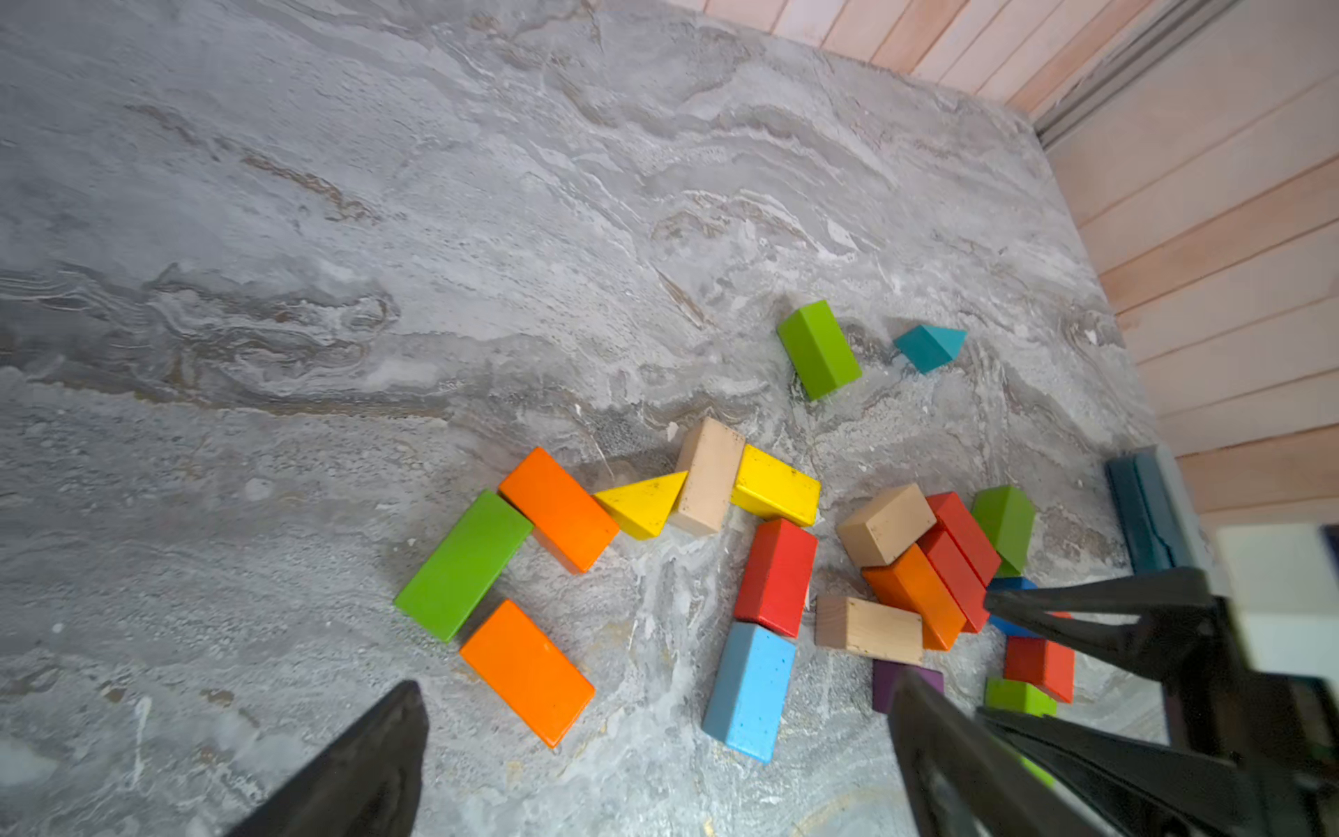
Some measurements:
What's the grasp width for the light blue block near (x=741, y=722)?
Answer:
3.7 centimetres
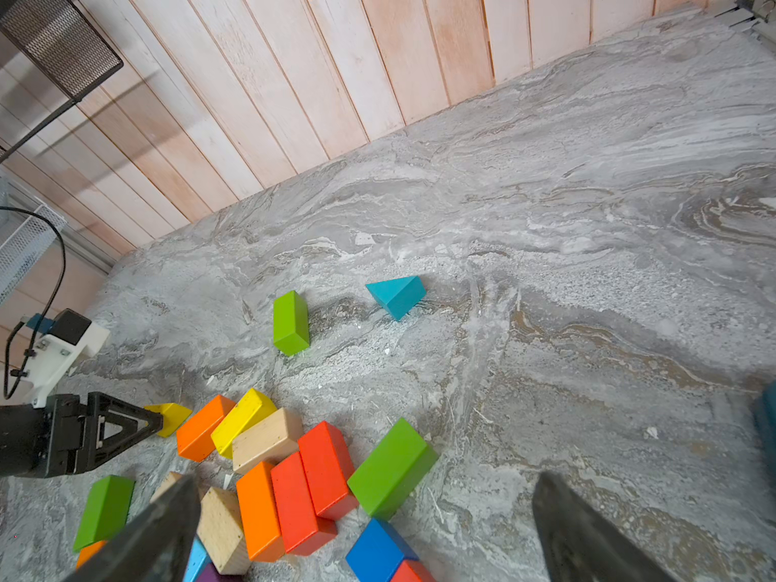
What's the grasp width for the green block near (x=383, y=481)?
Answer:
3.8 centimetres
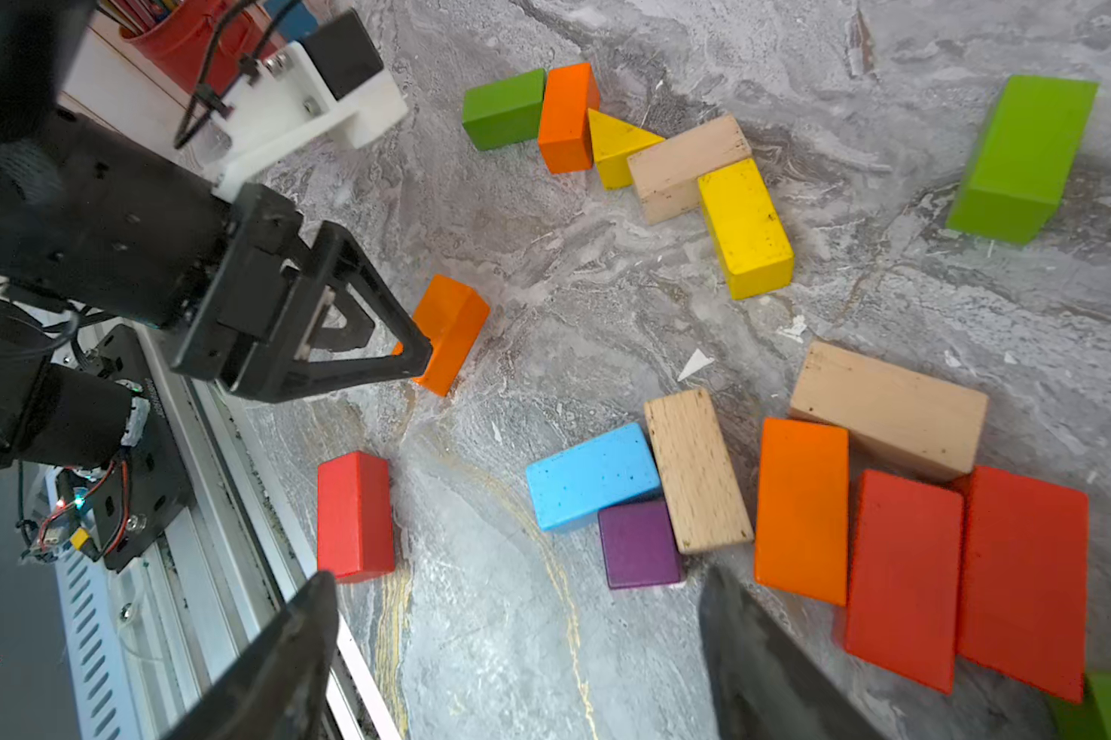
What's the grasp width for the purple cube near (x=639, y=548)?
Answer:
2.9 centimetres
